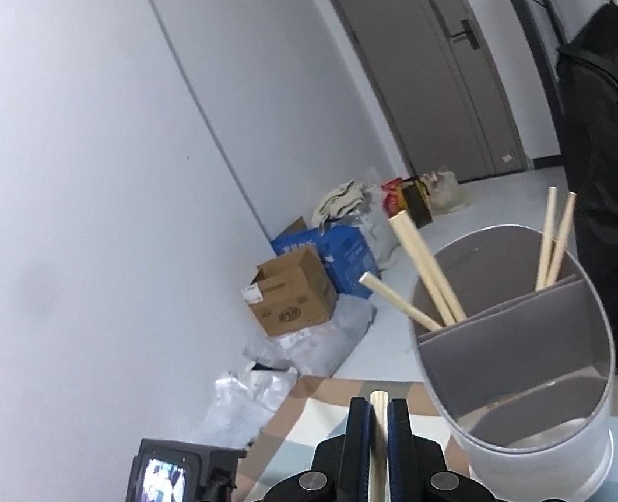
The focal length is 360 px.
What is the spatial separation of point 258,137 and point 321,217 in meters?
0.472

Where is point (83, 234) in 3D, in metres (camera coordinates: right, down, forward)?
(-0.685, -0.081, 0.933)

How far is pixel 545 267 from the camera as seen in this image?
0.596ft

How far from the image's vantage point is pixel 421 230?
6.105ft

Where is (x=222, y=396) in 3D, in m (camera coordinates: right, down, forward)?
(-0.285, 0.438, 1.038)

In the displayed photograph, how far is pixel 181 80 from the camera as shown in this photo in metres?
1.279

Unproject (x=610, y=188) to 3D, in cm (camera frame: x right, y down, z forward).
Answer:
(28.6, -7.8, 25.8)

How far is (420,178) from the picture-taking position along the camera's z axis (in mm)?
1976

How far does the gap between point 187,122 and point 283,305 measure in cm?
79.8

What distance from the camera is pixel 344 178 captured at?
2035mm

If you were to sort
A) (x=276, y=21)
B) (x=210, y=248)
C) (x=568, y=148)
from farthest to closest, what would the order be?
1. (x=276, y=21)
2. (x=210, y=248)
3. (x=568, y=148)

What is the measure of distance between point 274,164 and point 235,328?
760 millimetres

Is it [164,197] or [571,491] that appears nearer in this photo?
[571,491]

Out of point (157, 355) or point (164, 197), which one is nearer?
point (157, 355)

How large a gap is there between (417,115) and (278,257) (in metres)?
1.624

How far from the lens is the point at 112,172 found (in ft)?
3.383

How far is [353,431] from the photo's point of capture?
9.1 centimetres

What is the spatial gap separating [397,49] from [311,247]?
1.716 m

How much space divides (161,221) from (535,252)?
1.155m

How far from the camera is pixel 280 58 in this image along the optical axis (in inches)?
70.28

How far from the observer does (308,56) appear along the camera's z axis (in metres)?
1.986

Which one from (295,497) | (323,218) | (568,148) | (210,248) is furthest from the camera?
(323,218)

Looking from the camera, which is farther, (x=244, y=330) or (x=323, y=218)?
(x=323, y=218)
